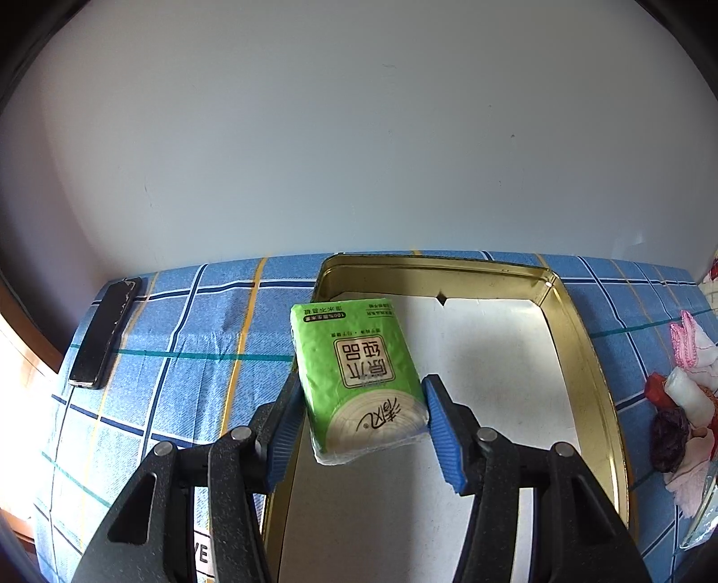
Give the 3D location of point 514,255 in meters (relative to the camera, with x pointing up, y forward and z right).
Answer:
(0.062, 0.280, 0.176)

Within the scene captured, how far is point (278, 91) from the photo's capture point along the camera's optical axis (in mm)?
160

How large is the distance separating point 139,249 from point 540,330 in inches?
17.58

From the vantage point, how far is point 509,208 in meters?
0.243

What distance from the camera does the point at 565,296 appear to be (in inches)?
6.79

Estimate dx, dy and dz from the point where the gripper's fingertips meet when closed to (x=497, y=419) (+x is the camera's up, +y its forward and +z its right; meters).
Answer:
(-0.040, 0.029, 0.092)

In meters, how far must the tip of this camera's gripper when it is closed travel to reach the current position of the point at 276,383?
0.087

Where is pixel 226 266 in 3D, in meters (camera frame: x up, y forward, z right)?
(0.047, 0.274, -0.148)

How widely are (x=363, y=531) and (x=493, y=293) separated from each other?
0.678 feet

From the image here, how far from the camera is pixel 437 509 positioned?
0.408 feet

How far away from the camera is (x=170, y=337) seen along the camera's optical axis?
21.7cm

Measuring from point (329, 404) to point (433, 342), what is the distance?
133 millimetres

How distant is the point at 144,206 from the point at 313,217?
0.649 feet

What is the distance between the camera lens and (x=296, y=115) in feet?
0.585

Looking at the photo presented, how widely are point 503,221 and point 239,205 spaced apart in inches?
10.63

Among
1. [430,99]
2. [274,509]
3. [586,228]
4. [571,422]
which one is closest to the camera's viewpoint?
[274,509]

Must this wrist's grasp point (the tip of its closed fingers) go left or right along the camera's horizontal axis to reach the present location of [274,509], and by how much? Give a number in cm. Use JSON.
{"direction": "left", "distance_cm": 4.1}

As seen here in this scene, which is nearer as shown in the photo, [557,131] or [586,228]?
[557,131]

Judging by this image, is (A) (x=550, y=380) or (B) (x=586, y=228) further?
(B) (x=586, y=228)

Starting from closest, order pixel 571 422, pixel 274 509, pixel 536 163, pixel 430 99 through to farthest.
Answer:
pixel 274 509, pixel 571 422, pixel 430 99, pixel 536 163

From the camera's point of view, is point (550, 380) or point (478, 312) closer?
point (550, 380)

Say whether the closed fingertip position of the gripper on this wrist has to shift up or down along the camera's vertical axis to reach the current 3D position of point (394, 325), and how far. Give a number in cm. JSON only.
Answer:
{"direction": "up", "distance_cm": 2.8}

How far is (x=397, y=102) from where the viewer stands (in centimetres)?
17.3

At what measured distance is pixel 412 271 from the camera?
0.213 meters

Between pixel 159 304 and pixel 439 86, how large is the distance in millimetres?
345

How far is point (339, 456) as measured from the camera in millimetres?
84

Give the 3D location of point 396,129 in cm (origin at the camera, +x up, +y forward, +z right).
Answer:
(14.8, 19.1, 2.9)
